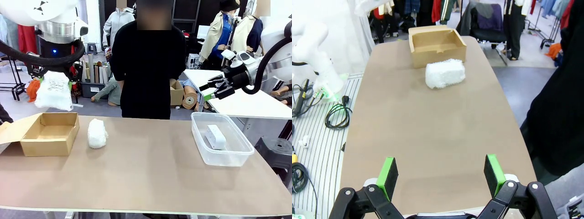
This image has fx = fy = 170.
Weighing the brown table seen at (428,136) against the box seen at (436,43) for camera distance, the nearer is the brown table.
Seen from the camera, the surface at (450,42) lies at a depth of eighty-five centimetres.
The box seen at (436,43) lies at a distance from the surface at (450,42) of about eight centimetres.
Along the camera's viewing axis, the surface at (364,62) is one hundred eighty-six centimetres out.
